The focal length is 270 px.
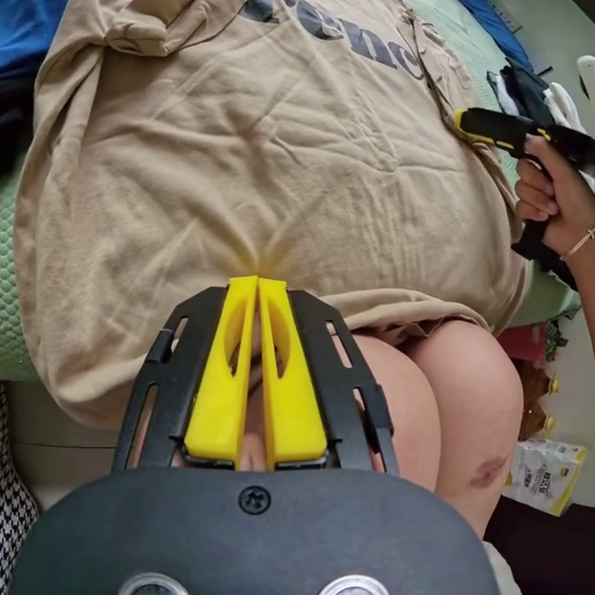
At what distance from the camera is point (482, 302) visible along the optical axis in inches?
9.91

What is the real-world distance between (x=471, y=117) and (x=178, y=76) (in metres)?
0.293

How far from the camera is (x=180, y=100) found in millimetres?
129

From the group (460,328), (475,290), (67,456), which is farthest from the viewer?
(67,456)

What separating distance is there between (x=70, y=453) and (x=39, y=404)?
132 mm

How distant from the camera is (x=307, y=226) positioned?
0.527 ft

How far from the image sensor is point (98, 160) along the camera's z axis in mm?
112

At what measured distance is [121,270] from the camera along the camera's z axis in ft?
0.399

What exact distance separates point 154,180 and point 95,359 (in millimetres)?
103

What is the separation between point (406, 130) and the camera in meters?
0.198

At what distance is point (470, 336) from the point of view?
0.193 metres

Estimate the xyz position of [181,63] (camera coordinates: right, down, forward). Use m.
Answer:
(-0.069, -0.154, 0.123)

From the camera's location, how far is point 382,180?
18.0 centimetres

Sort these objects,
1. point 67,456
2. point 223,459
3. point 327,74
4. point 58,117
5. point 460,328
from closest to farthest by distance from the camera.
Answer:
1. point 223,459
2. point 58,117
3. point 327,74
4. point 460,328
5. point 67,456

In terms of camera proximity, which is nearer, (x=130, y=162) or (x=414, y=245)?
(x=130, y=162)

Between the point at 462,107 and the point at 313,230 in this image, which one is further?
the point at 462,107

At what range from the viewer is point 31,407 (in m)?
0.354

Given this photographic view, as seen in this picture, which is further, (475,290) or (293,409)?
(475,290)

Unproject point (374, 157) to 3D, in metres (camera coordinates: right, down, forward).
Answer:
(0.059, -0.101, 0.178)

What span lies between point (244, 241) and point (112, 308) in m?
0.083

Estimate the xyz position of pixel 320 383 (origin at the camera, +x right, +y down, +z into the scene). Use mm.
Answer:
(7, 26, 79)

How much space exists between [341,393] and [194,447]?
0.145ft
